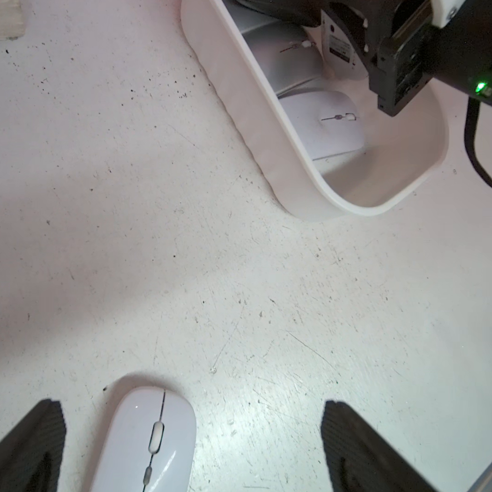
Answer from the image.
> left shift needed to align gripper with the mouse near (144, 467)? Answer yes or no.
yes
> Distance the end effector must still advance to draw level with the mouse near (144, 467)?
That'd be 43 millimeters.
